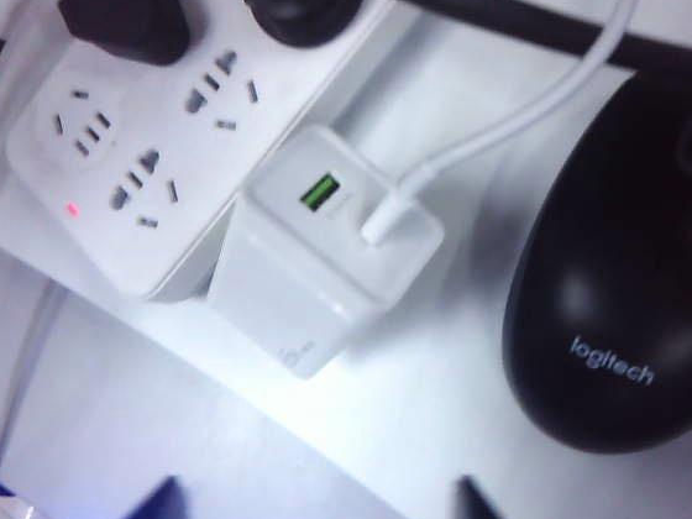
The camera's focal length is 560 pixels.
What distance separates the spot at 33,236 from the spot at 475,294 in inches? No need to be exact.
Close to 7 inches.
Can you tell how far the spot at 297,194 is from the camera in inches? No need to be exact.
About 5 inches from the camera.
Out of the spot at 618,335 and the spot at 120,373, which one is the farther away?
I think the spot at 120,373.
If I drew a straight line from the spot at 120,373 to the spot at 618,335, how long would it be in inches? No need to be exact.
I'd say 10 inches.
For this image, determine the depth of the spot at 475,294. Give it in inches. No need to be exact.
Estimated at 7 inches.
